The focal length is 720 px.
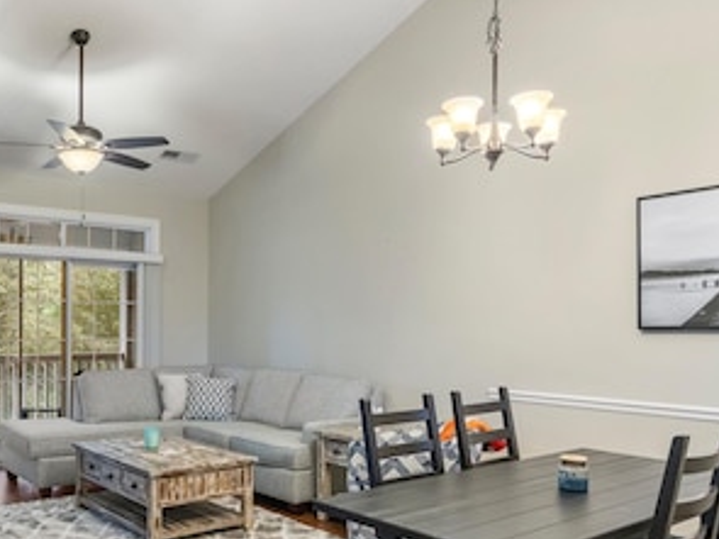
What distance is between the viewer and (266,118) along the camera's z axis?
6417 mm

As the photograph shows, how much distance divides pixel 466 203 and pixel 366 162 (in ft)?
3.55

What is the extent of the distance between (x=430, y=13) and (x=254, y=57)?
1.29m

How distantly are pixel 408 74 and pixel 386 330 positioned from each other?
6.18ft

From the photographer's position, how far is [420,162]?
17.8ft

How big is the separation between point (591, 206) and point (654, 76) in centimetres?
73

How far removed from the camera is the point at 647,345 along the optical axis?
416 cm

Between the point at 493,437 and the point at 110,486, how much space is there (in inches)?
97.8

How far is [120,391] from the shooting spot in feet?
19.9

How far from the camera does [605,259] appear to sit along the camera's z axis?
4356mm

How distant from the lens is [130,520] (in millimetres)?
4170

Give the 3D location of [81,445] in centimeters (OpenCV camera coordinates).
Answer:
(-191, 121, 465)

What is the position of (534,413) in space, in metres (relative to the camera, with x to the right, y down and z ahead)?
(1.06, 0.91, 4.58)

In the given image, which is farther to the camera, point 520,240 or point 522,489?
point 520,240

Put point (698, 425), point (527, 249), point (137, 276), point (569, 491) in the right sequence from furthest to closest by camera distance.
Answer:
1. point (137, 276)
2. point (527, 249)
3. point (698, 425)
4. point (569, 491)

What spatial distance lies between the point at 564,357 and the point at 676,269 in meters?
0.81

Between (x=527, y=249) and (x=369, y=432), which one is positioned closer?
(x=369, y=432)

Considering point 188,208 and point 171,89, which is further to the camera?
point 188,208

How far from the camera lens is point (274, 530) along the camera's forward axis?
4.40 meters

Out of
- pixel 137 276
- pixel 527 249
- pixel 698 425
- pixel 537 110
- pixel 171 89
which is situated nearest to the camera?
pixel 537 110

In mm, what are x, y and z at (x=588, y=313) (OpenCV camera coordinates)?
(1301, 275, 4411)

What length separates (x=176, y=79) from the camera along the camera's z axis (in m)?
5.52

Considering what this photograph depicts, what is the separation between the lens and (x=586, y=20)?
14.8ft
